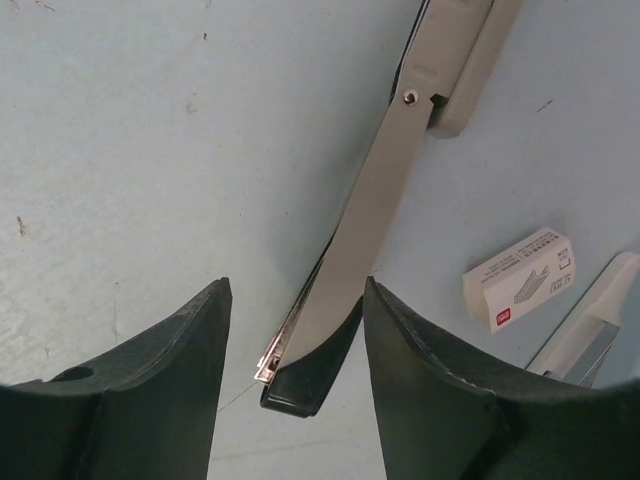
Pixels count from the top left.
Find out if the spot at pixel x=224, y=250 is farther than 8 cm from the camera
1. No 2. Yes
2.
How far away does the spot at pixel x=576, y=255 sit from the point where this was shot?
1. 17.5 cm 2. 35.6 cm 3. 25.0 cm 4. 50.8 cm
3.
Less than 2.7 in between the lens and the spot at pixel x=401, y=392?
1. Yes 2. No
2.
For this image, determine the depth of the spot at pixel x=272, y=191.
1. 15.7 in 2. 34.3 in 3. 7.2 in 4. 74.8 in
3.
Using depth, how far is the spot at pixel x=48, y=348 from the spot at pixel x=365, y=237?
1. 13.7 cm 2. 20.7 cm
1.
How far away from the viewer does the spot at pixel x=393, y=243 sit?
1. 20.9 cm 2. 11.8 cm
1.
